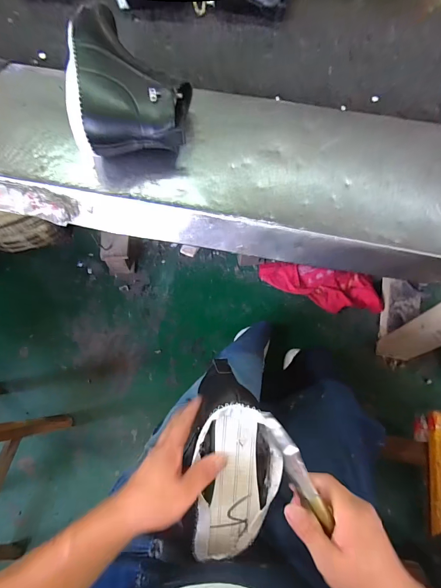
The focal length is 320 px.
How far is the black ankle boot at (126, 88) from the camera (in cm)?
44.3
